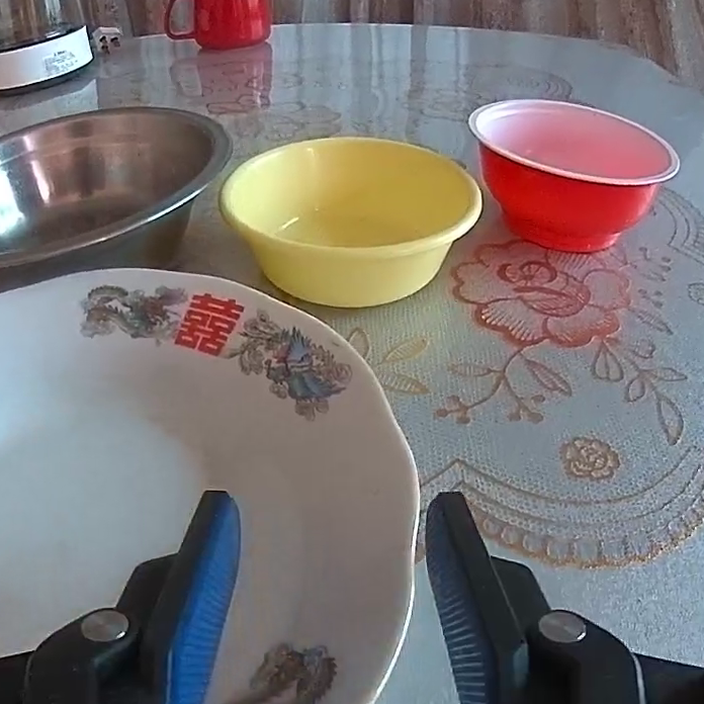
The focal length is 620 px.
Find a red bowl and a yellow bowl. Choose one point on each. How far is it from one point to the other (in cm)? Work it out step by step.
Red bowl: pixel (574, 182), depth ≈ 26.3 cm
Yellow bowl: pixel (351, 217), depth ≈ 31.8 cm
Gap in the image plane ≈ 10.1 cm
Depth gap = 31.8 - 26.3 = 5.5 cm
Straight-line distance = √(gap in the image plane² + depth gap²) = √(10.1² + 5.5²) = 11.5 cm
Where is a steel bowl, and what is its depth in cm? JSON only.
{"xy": [63, 192], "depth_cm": 32.1}
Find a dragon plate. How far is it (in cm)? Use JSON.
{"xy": [22, 475], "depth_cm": 18.4}
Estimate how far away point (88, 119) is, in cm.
32.5
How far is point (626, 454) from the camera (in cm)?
20.4
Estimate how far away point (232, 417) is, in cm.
18.8
